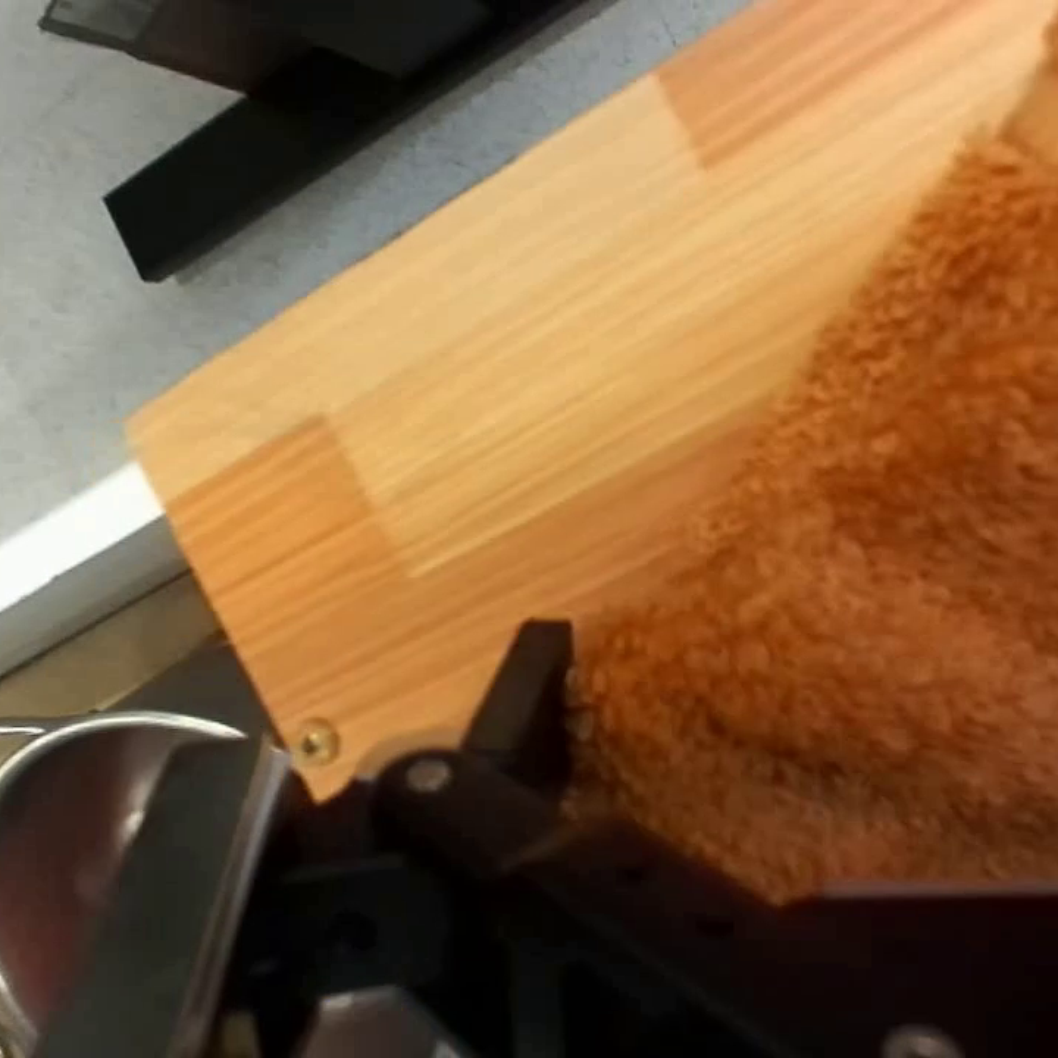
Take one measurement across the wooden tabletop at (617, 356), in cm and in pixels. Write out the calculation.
Physical span ≈ 14.6 cm
Edge pixels: (219, 621), (1023, 88)
Span in the image = √((1023 − 219)² + (621 − 88)²) = 965 px
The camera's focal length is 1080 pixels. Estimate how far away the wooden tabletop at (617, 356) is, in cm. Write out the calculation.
Distance from the camera = focal length × physical span ÷ span in the image = 1080 × 14.6 ÷ 965 = 16.3 cm
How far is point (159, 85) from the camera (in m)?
0.812
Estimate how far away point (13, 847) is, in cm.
26.0
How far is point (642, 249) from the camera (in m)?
0.152
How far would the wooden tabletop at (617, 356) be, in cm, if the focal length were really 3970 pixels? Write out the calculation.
Distance from the camera = focal length × physical span ÷ span in the image = 3970 × 14.6 ÷ 965 = 60.1 cm
